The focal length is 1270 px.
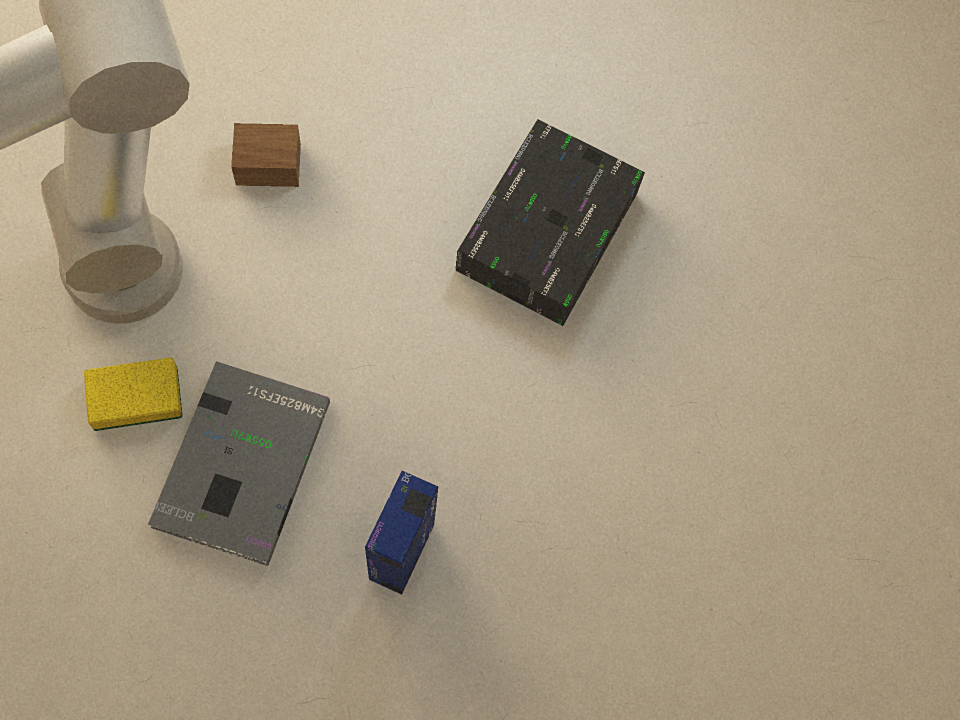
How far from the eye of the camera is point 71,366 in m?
1.506

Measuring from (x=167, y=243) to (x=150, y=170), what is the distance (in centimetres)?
12.8

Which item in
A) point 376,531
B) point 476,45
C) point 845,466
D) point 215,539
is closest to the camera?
point 376,531

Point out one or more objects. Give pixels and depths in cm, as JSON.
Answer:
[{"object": "block", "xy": [266, 155], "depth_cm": 156.6}]

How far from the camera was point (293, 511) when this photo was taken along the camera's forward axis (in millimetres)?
1461

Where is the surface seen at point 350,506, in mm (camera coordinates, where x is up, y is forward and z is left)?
(-169, 1467, 150)

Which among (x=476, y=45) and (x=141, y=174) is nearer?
(x=141, y=174)

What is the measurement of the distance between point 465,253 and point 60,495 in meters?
0.547

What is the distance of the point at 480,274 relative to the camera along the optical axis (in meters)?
1.551

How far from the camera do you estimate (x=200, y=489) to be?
4.742ft

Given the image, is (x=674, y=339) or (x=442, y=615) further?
(x=674, y=339)

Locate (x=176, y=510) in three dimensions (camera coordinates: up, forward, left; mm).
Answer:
(-170, 1435, 343)

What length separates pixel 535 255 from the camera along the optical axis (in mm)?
1527

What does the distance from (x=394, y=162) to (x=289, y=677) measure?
0.653 m

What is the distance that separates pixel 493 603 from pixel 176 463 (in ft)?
1.299

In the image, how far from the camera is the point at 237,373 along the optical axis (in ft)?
4.909

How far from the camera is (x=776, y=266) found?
5.274ft

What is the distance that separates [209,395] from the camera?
1485 millimetres
